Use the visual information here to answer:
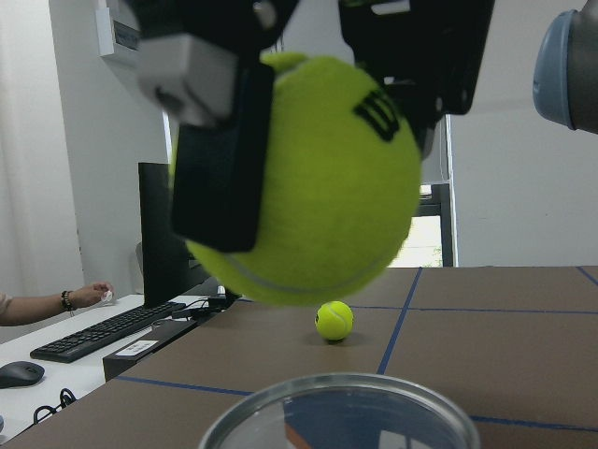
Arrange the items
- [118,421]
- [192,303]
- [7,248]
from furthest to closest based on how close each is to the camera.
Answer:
[7,248] → [192,303] → [118,421]

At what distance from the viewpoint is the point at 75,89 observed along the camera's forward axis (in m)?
2.114

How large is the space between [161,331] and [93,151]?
5.025 ft

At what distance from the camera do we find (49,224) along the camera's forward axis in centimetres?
210.8

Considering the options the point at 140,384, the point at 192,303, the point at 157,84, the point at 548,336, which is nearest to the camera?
the point at 157,84

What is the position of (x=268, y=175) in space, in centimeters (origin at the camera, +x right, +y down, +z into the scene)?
(-0.8, -1.4, 11.8)

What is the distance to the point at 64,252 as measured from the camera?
6.888 feet

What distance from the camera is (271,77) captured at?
0.360ft

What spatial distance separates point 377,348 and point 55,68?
80.17 inches

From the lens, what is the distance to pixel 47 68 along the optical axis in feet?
6.644

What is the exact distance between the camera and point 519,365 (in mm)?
611

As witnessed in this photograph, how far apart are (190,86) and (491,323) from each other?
810 millimetres

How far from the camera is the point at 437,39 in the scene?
14.8 cm

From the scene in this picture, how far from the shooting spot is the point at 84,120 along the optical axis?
215.4 centimetres

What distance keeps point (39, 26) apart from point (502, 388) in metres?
2.363

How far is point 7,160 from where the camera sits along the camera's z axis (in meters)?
2.141

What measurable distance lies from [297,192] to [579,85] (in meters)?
0.228

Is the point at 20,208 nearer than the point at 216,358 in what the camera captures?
No

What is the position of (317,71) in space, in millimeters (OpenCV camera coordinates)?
(5, -41, 116)

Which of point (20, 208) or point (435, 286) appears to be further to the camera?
point (20, 208)

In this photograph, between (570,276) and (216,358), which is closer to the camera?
(216,358)

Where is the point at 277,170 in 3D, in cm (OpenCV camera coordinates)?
(-0.6, -1.5, 11.9)

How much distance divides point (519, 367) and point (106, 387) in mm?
596
